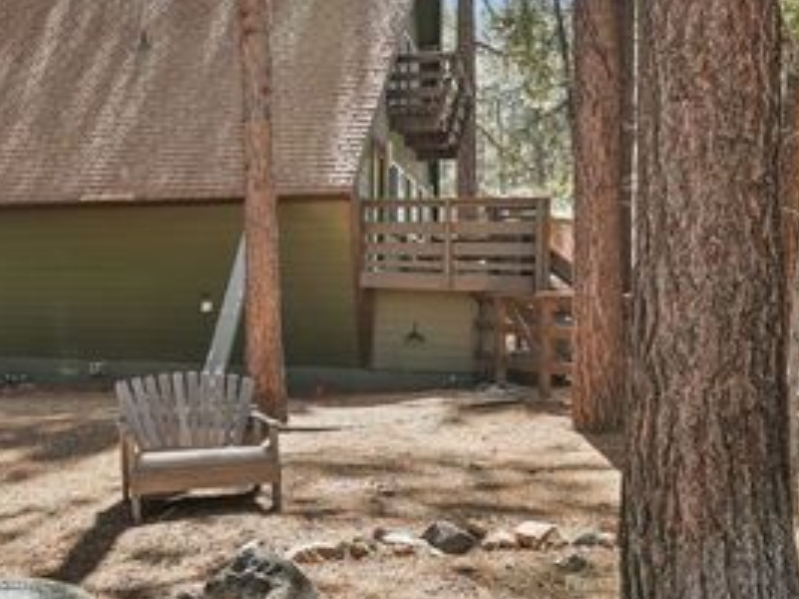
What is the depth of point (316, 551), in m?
5.04
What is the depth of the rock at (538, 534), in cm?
518.0
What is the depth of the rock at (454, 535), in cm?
519.9
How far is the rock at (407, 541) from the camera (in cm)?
515.4
